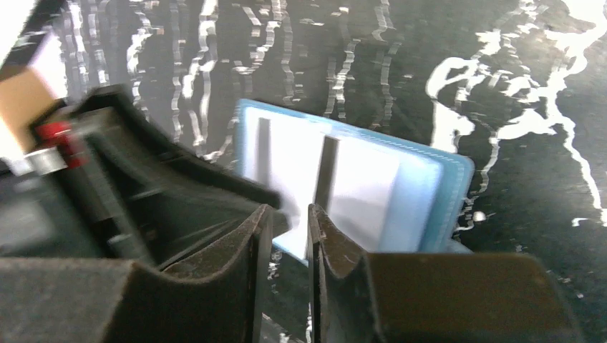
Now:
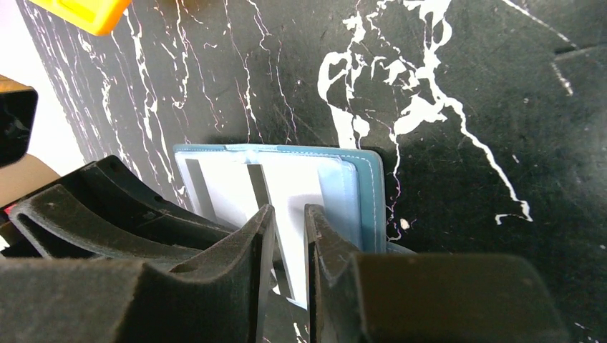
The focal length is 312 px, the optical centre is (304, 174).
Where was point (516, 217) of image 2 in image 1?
[593, 222]
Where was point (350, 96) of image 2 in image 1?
[462, 99]
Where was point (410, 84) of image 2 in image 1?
[528, 99]
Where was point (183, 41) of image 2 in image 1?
[279, 11]
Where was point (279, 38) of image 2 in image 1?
[403, 33]
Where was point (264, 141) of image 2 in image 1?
[347, 122]
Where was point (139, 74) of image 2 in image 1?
[199, 31]
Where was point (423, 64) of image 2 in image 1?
[546, 85]
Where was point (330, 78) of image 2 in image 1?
[446, 79]
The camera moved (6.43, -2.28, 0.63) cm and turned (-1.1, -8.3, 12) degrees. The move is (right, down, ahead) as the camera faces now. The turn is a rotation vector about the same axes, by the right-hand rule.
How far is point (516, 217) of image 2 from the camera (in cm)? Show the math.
In image 1: (593, 222)
Lens distortion: small
Without the rotation = (593, 222) rotated by (1.1, 8.3, -12) degrees = (694, 147)
Parallax in x = 694 − 516 = 178 px
Pixels from centre = 694 − 304 = 390 px
Depth = (focal length × move right − pixels from centre × move ahead) ÷ parallax = (312 × 6.43 − 390 × 0.63) ÷ 178 = (2006.16 − 245.7) ÷ 178 = 1760.46 ÷ 178 = 9.9 cm
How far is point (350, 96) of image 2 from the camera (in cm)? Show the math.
In image 1: (462, 99)
Lens distortion: small
Without the rotation = (462, 99) rotated by (1.1, 8.3, -12) degrees = (502, 47)
Parallax in x = 502 − 350 = 152 px
Pixels from centre = 502 − 304 = 198 px
Depth = (focal length × move right − pixels from centre × move ahead) ÷ parallax = (312 × 6.43 − 198 × 0.63) ÷ 152 = (2006.16 − 124.74) ÷ 152 = 1881.42 ÷ 152 = 12.4 cm
